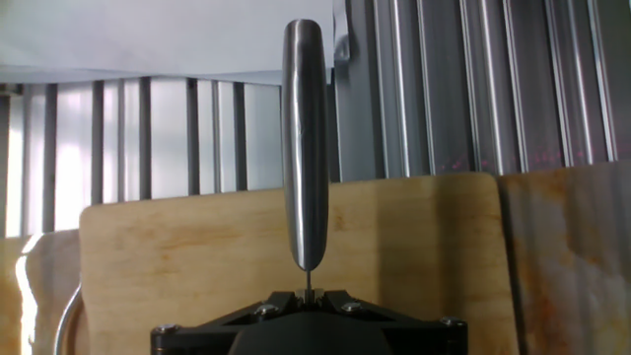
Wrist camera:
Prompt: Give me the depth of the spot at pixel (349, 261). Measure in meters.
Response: 0.354

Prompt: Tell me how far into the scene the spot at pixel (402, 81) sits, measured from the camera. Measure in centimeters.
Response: 39.2

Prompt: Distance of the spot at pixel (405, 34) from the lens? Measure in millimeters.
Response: 398

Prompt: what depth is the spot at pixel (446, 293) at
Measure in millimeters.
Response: 353

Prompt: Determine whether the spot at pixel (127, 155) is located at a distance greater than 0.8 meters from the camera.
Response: Nope

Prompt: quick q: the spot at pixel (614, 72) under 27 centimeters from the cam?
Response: Nope

